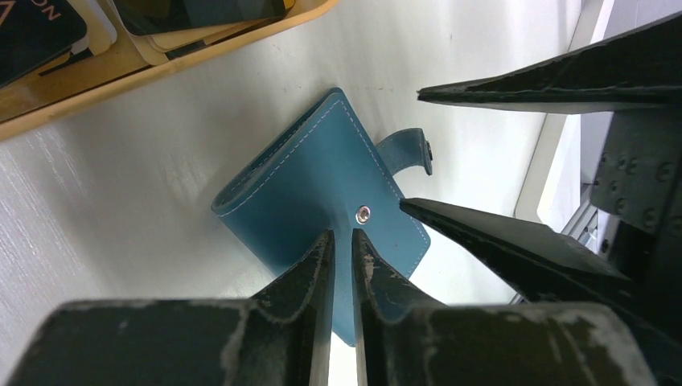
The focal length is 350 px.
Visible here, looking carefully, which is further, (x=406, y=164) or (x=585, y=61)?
(x=406, y=164)

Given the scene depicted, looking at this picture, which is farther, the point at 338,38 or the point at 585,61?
the point at 338,38

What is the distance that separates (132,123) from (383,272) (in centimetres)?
9.1

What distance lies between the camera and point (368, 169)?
0.161m

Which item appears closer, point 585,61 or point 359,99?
point 585,61

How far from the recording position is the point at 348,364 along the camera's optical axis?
0.193m

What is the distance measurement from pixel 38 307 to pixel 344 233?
0.107 m

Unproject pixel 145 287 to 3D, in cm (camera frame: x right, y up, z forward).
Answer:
(-6.9, -3.2, 11.9)

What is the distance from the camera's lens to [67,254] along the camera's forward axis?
0.103 metres

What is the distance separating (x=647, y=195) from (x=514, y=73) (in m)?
0.058

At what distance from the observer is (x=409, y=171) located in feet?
0.689

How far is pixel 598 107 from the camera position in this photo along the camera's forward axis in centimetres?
10.3

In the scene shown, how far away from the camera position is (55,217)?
100 millimetres

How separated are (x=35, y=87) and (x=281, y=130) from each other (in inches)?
3.13

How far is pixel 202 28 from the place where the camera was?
4.03 inches

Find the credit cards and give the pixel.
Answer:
(193,12)

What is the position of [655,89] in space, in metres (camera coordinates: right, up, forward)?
(0.076, 0.026, 0.084)

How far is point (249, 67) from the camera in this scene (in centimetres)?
13.5
